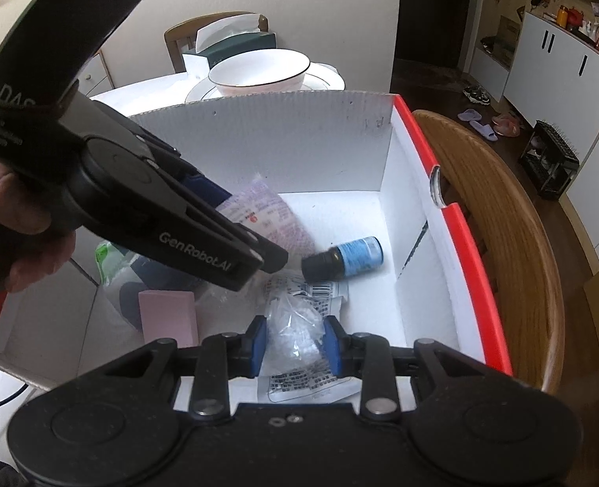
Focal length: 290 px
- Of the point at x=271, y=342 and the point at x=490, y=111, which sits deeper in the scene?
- The point at x=490, y=111
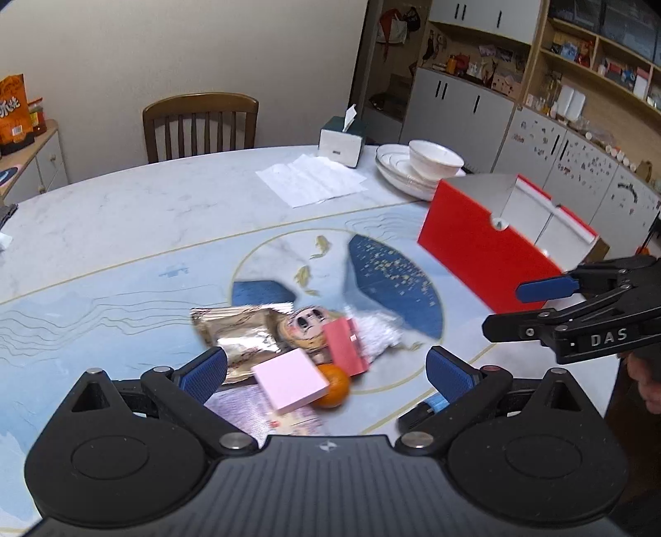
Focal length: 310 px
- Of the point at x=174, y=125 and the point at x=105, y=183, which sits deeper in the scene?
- The point at x=174, y=125
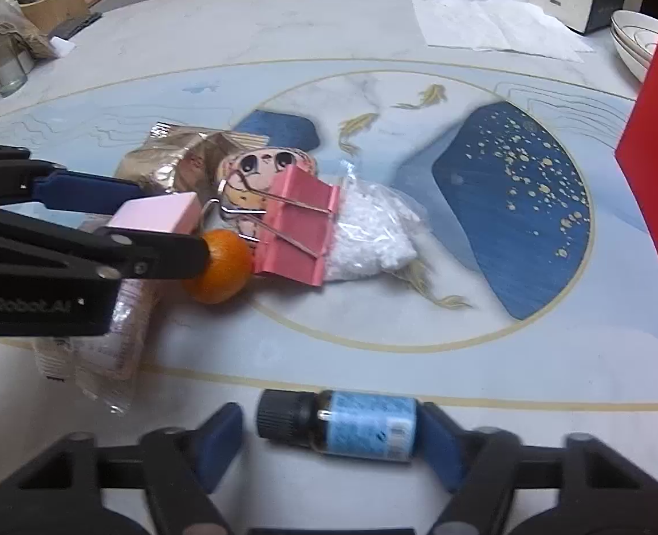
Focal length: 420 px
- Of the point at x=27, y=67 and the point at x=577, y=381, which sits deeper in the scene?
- The point at x=27, y=67
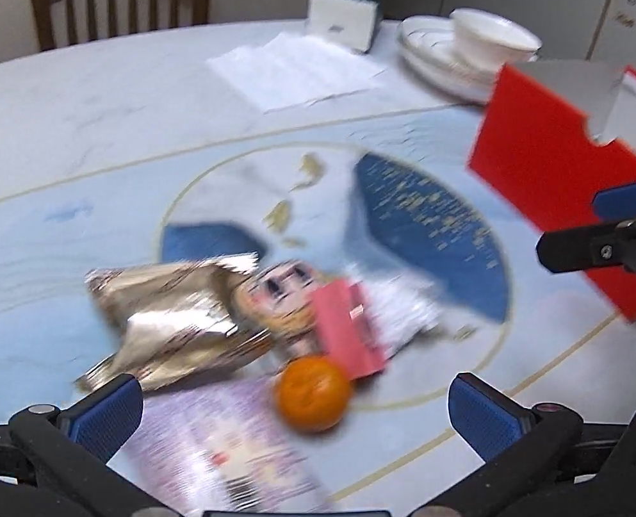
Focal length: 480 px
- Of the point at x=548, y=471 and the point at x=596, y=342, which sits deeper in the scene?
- The point at x=596, y=342
